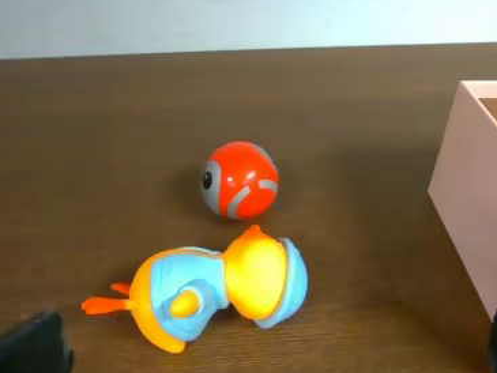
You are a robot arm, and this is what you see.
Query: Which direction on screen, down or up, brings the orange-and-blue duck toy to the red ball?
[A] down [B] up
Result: B
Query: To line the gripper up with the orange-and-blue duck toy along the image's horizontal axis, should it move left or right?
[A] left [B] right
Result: A
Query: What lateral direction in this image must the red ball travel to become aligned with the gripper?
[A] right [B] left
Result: A
